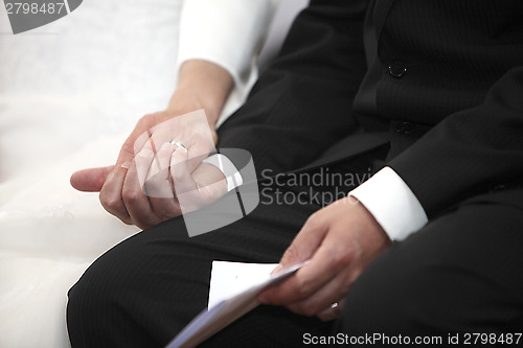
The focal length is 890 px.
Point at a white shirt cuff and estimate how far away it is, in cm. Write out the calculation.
Location: (391, 204)
Endpoints: (368, 180), (416, 230)
Size in pixels = √((416 − 368)² + (230 − 180)²) = 69 px
Physical size ≈ 7.5 cm
Depth = focal length × physical size ÷ size in pixels = 890 × 7.5 ÷ 69 = 96.7 cm
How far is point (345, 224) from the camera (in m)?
0.94
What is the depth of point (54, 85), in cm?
139.6
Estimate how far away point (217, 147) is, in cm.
122.2
